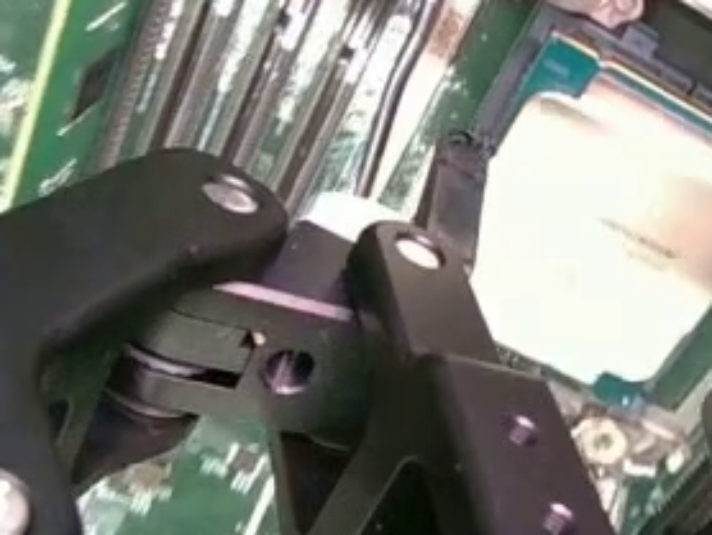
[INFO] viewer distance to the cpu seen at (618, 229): 0.156 m
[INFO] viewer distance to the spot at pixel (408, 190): 0.167 m
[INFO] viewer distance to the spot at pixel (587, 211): 0.156 m
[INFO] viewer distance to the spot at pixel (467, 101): 0.157 m
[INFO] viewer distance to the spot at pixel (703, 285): 0.158 m
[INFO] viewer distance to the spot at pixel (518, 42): 0.151 m
